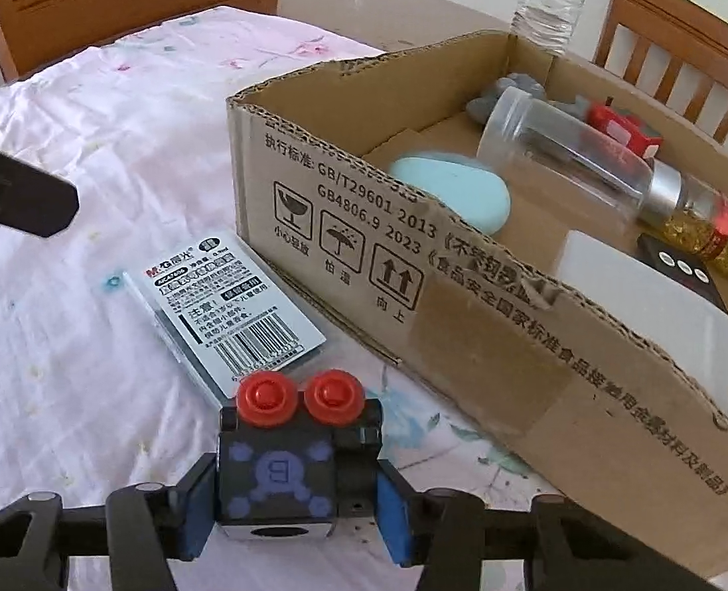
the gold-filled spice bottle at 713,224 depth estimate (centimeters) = 23.3
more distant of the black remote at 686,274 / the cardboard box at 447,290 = black remote
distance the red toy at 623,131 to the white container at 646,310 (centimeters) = 16.4
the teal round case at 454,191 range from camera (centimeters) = 21.3
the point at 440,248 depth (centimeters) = 14.3
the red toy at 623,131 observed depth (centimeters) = 26.5
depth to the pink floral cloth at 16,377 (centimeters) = 16.2
